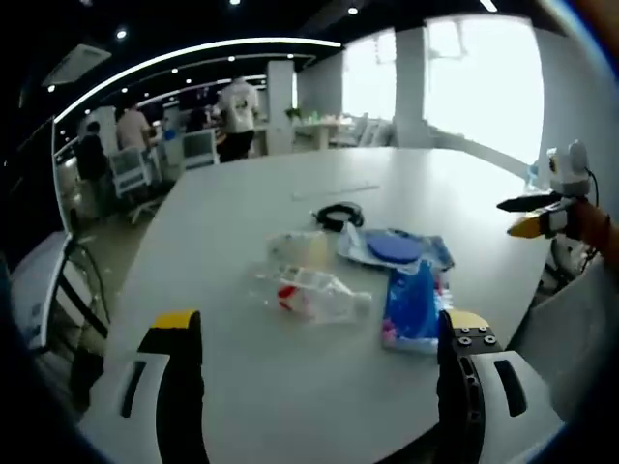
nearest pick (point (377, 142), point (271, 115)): point (377, 142)
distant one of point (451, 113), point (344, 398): point (451, 113)
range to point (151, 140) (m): 2.11
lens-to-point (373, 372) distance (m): 0.18
